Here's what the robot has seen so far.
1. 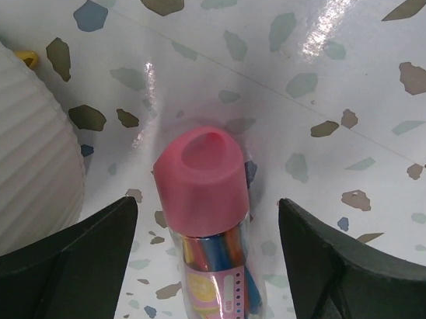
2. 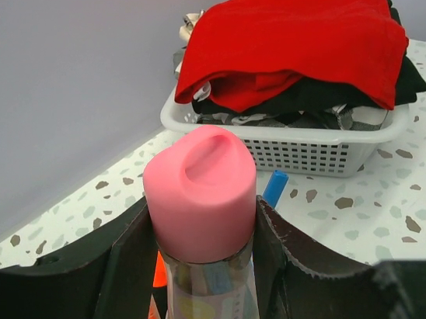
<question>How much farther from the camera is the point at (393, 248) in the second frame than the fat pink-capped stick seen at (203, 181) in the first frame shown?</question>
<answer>17.4 centimetres</answer>
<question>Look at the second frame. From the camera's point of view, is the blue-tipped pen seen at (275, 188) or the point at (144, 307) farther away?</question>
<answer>The blue-tipped pen seen at (275, 188)</answer>
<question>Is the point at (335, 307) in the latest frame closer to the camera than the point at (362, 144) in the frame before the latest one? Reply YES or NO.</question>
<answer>YES</answer>
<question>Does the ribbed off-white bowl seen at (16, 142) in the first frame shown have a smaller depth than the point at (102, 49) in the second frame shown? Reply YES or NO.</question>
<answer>YES</answer>
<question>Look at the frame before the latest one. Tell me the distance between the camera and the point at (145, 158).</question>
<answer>16.8 centimetres</answer>
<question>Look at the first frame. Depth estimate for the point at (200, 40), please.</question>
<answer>13.3 centimetres</answer>
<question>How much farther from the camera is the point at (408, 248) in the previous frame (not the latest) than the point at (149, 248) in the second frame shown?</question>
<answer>7.2 centimetres</answer>
